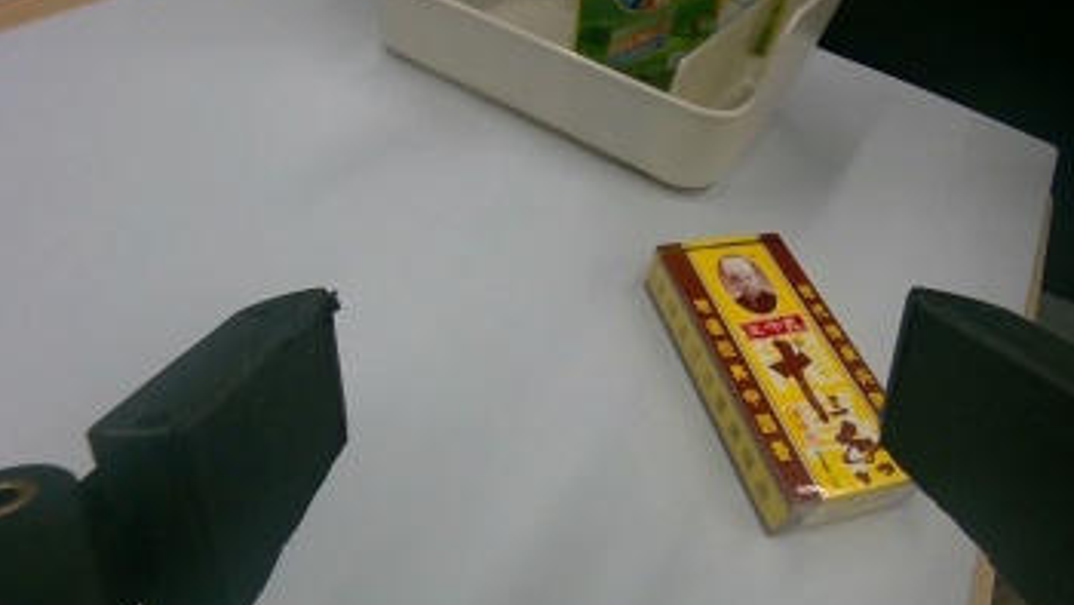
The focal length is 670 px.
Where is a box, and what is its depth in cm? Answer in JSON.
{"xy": [784, 382], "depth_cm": 23.8}
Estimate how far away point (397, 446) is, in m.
0.225
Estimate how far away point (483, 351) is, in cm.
25.6
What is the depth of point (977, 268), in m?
0.336
